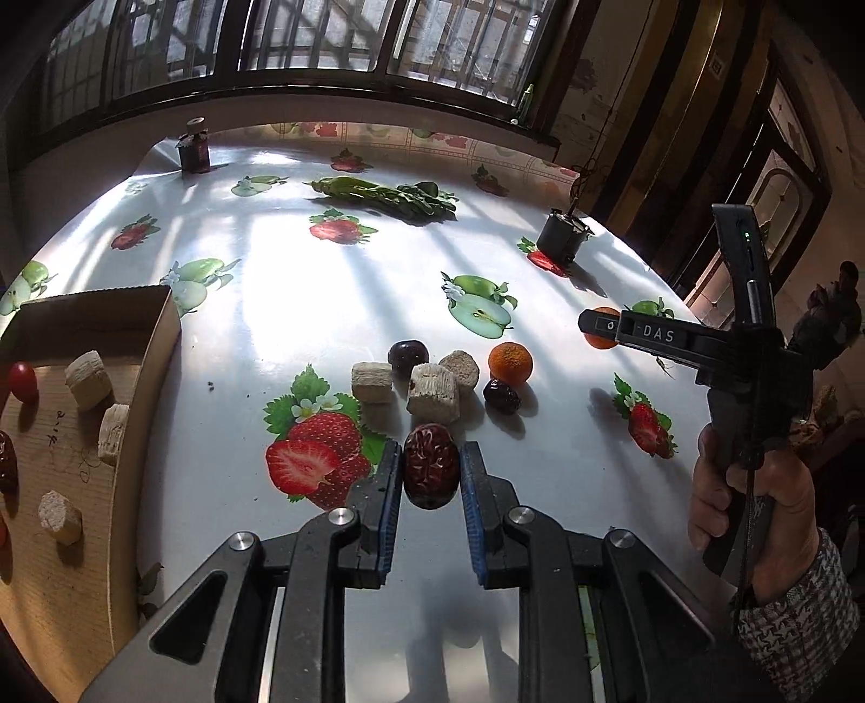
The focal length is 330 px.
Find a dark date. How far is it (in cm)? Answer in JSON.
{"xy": [431, 479], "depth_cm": 10.6}
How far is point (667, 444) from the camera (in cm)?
24.2
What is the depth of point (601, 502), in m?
0.19
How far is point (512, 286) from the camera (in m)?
0.34
